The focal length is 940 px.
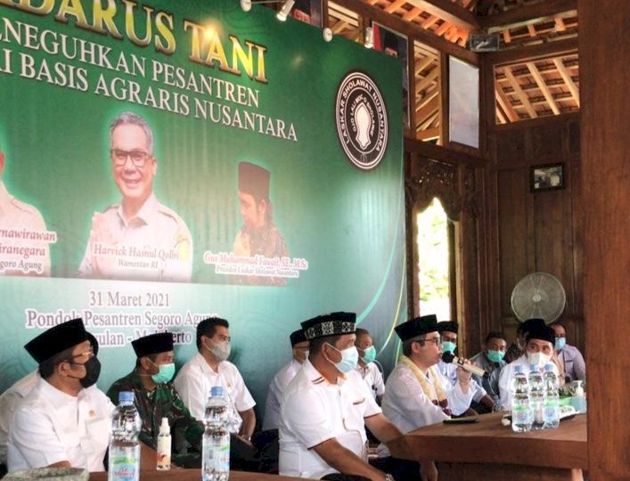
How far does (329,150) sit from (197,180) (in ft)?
5.44

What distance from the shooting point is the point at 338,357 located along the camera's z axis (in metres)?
4.20

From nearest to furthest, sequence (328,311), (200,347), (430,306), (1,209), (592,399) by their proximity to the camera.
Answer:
(592,399) < (1,209) < (200,347) < (328,311) < (430,306)

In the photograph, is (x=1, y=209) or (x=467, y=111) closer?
(x=1, y=209)

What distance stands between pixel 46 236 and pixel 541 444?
3083 millimetres

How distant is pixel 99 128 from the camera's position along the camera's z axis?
19.4 feet

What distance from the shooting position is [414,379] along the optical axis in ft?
16.4

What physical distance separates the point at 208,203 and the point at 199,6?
4.62 ft

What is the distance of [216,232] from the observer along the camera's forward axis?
22.1 feet

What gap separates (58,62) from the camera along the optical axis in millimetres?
5695

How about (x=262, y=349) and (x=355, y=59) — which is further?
(x=355, y=59)

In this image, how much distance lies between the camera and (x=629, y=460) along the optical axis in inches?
88.4

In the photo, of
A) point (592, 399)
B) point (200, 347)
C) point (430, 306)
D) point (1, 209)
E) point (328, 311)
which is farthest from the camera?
point (430, 306)

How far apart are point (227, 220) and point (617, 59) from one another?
15.8ft

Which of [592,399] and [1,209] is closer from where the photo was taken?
[592,399]

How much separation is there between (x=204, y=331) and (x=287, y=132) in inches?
76.0

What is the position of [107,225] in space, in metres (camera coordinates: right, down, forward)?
(-1.31, -0.09, 5.94)

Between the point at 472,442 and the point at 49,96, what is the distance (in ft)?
10.6

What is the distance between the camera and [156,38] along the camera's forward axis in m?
6.37

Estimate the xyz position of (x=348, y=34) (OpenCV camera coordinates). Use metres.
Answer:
(0.34, -2.07, 9.48)

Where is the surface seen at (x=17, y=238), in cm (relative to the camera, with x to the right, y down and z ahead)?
(-169, -1, 535)

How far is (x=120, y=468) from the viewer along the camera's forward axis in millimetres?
2611

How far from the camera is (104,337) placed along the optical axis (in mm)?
5812
